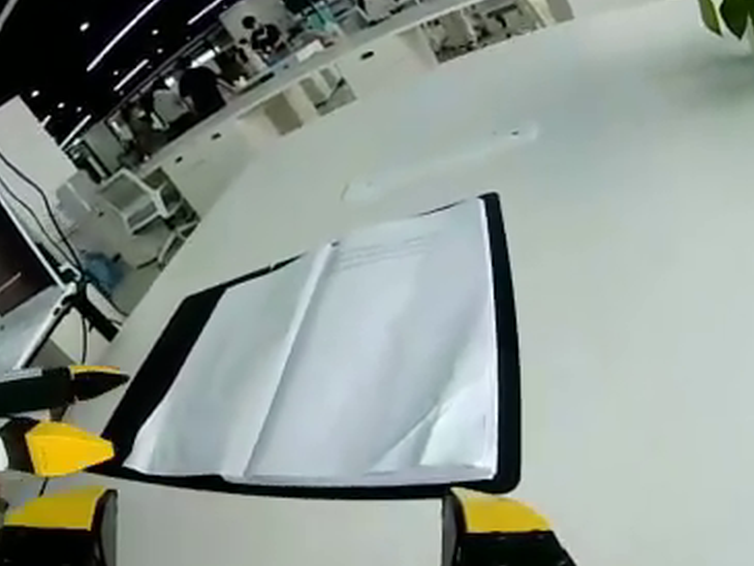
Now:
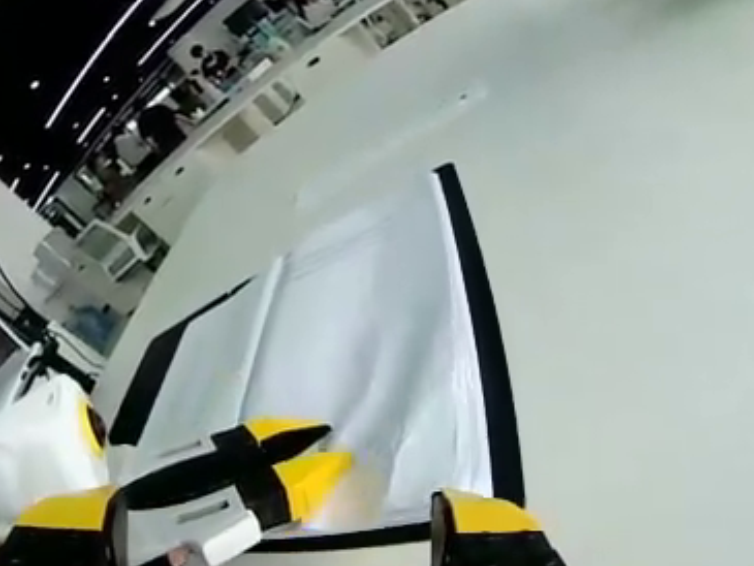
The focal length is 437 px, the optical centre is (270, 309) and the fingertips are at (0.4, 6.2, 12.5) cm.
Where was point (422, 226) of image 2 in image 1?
[464, 244]
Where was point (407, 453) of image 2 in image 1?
[443, 427]
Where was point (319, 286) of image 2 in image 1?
[366, 278]
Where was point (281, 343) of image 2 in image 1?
[326, 323]
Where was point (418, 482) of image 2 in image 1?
[450, 452]
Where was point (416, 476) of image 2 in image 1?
[445, 447]
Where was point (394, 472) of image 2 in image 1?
[430, 440]
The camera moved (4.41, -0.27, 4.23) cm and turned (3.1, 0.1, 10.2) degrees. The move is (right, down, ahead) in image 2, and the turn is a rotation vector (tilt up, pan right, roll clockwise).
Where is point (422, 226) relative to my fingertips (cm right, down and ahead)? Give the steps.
In image 1: (464, 244)
Lens distortion: too large to triangulate
Depth by eye ≈ 32.9 cm
Right of the camera ≈ 12.1 cm
Down from the camera ≈ -6.6 cm
Offset = (right, down, depth) - fingertips = (12.1, -6.6, 32.9) - (0.4, 6.2, 12.5) = (11.7, -12.8, 20.4) cm
If I closed now, would that point be between the fingertips? no
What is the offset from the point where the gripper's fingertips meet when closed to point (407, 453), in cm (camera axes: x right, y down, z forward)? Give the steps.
In image 1: (443, 427)
Lens distortion: too large to triangulate
Depth by eye ≈ 20.1 cm
Right of the camera ≈ 6.8 cm
Down from the camera ≈ 7.2 cm
Offset = (right, down, depth) - fingertips = (6.8, 7.2, 20.1) - (0.4, 6.2, 12.5) = (6.4, 1.0, 7.6) cm
If I closed now, would that point be between the fingertips? no
